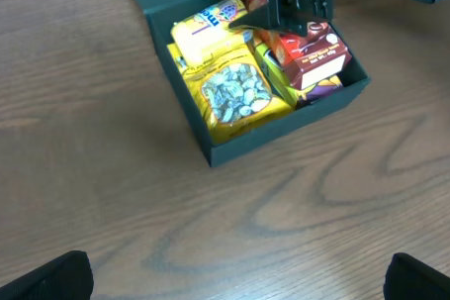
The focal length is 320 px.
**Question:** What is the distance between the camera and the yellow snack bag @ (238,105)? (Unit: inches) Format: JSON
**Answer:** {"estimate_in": 15.3}

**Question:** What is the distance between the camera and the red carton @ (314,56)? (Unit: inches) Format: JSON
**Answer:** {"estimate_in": 13.6}

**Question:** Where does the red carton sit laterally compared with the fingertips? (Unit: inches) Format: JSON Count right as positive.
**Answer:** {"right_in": 3.3}

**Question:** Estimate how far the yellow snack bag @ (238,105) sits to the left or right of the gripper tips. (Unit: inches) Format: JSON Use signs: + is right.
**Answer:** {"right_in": 0.1}

